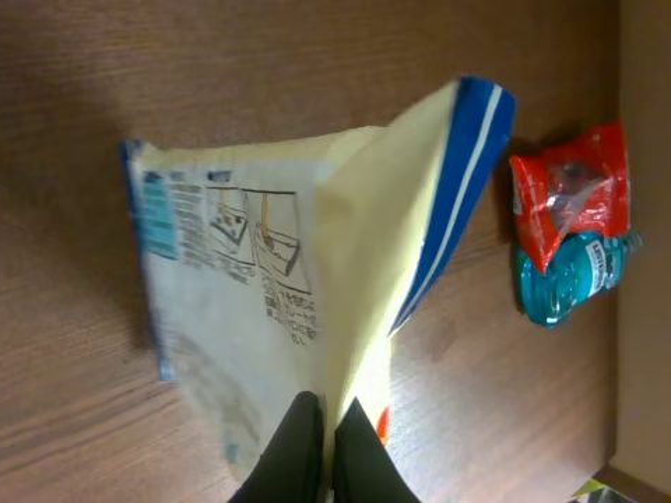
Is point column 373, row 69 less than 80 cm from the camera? Yes
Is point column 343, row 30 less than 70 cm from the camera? Yes
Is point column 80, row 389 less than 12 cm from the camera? No
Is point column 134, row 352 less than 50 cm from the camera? Yes
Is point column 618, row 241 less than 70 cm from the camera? Yes
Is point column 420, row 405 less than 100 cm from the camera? Yes
